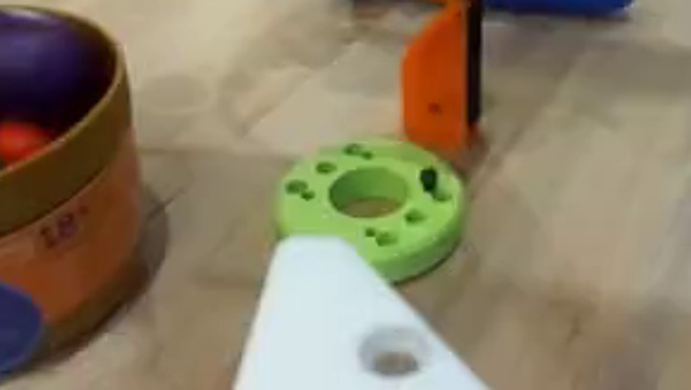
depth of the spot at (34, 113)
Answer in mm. 389 mm
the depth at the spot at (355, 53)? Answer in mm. 553 mm
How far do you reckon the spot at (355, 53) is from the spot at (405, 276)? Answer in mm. 207 mm
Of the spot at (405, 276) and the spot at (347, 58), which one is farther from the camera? The spot at (347, 58)
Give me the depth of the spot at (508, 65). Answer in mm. 533 mm
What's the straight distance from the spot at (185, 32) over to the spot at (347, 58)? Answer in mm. 113 mm
